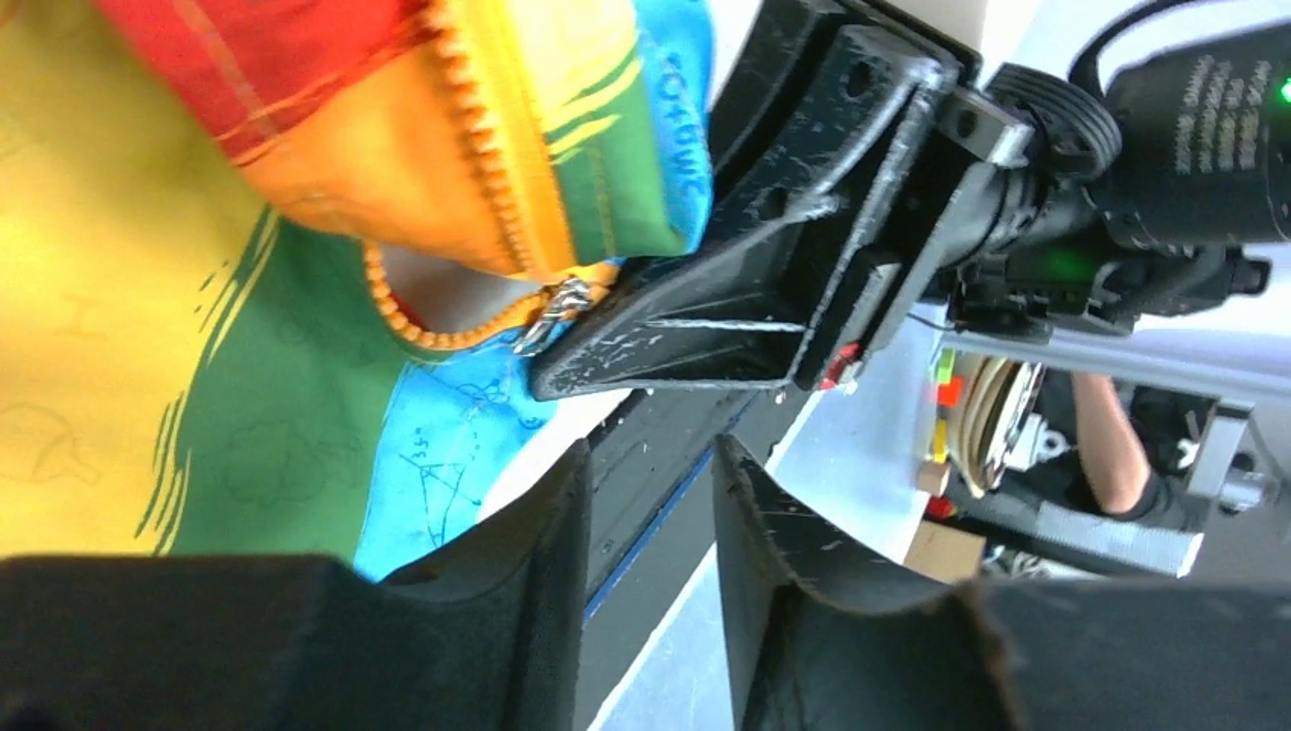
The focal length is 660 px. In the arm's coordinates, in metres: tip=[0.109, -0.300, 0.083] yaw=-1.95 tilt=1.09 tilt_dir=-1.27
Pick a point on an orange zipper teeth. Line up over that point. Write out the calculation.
Orange zipper teeth: pixel (489, 168)
Going straight down, the gripper lands at: (459, 396)
Offset right in the image ~ -0.047 m, after correcting for the viewing angle (in raw pixels, the point is right of the landing spot)
Offset up in the image ~ 0.061 m
Image right, in the arm's axes = (cos(yaw), sin(yaw)) = (cos(-1.95), sin(-1.95)) = (-0.370, -0.929)
Image up, in the arm's axes = (-sin(yaw), cos(yaw)) = (0.929, -0.370)
Move = offset right * image right + offset up * image up = -0.047 * (-0.370, -0.929) + 0.061 * (0.929, -0.370) = (0.074, 0.021) m
New position = tip + move = (0.109, -0.300) + (0.074, 0.021) = (0.183, -0.279) m
Distance to move = sqrt(0.074**2 + 0.021**2) = 0.077 m
Lined up before moving (within 0.02 m)? 0.077 >= 0.02, so no
